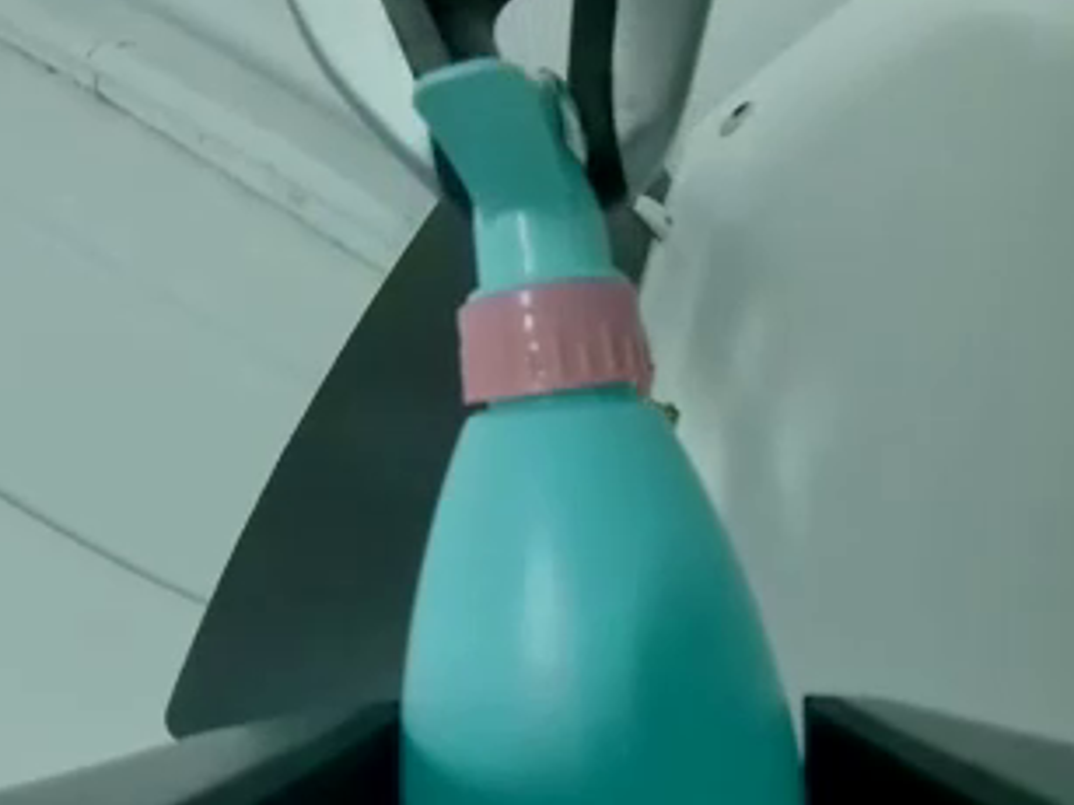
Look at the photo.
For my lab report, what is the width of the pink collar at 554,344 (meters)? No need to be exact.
0.02 m
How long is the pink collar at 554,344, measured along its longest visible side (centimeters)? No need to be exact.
3 cm
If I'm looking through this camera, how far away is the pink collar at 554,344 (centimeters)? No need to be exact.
9 cm
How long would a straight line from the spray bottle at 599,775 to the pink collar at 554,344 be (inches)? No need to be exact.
3 in
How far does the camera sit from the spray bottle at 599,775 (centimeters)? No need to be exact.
8 cm
